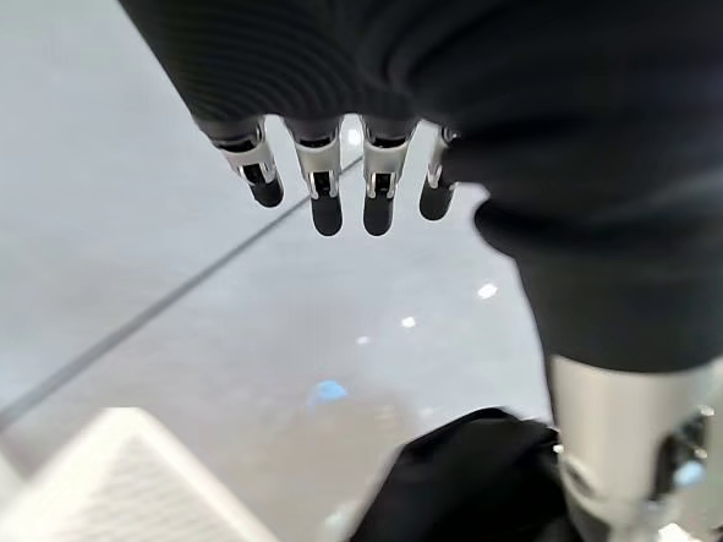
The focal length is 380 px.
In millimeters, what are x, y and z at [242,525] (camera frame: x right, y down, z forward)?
(-90, 193, 282)

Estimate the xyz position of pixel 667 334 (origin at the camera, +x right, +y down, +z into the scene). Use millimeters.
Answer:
(52, 11, 65)

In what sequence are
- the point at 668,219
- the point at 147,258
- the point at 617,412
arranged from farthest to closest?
the point at 147,258, the point at 617,412, the point at 668,219

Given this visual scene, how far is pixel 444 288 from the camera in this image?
60.2 centimetres

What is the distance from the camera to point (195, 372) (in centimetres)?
44.8

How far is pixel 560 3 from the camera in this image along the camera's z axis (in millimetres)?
45

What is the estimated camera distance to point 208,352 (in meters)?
0.459

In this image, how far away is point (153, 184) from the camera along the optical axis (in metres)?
0.494

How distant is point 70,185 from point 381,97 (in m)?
0.521

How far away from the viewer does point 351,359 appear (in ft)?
1.707

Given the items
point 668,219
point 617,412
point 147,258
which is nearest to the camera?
point 668,219

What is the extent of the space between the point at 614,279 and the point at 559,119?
0.027 metres

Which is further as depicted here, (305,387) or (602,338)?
(305,387)

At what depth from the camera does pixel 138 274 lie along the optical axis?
45.8 cm

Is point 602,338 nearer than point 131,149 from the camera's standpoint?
Yes

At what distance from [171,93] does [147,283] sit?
0.883 feet

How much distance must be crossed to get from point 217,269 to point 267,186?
355mm

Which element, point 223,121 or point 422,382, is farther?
point 422,382

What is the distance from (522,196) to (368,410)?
0.491 m

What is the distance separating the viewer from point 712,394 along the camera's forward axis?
73 mm

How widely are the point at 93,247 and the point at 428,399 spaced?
0.468 meters

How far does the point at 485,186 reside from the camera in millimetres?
68

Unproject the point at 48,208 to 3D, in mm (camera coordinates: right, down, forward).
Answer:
(-358, -71, 445)
